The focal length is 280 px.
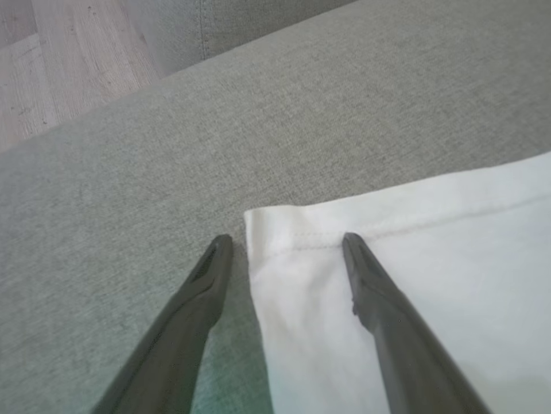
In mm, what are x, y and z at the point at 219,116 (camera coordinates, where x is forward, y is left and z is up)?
(135, 26, 43)

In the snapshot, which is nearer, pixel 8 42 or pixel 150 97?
pixel 150 97

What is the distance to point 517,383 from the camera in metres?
0.079

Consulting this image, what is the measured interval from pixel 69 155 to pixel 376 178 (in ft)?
0.476

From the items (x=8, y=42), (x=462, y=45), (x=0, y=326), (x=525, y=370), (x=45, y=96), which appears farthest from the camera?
(x=8, y=42)

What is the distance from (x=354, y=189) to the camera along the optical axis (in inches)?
4.33

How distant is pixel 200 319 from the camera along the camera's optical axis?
0.074 metres

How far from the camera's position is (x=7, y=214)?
12.9cm

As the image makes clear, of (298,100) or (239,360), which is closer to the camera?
(239,360)

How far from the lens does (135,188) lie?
123 mm

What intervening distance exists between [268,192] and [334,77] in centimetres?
6.9

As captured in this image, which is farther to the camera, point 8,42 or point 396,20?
point 8,42

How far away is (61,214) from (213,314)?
0.297 ft

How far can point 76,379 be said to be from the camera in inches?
3.68

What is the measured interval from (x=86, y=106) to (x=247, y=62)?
624 mm

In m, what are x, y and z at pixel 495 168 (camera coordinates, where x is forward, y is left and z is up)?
(0.105, -0.087, 0.015)

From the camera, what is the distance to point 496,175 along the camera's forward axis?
0.105 metres

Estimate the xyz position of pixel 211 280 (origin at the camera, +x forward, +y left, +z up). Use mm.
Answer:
(83, 19, -22)

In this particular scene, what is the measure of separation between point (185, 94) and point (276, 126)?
54 millimetres

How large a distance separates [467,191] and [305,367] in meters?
0.088

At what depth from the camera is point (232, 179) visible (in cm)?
11.8

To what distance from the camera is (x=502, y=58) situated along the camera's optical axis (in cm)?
12.8

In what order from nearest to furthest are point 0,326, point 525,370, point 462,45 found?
point 525,370 → point 0,326 → point 462,45
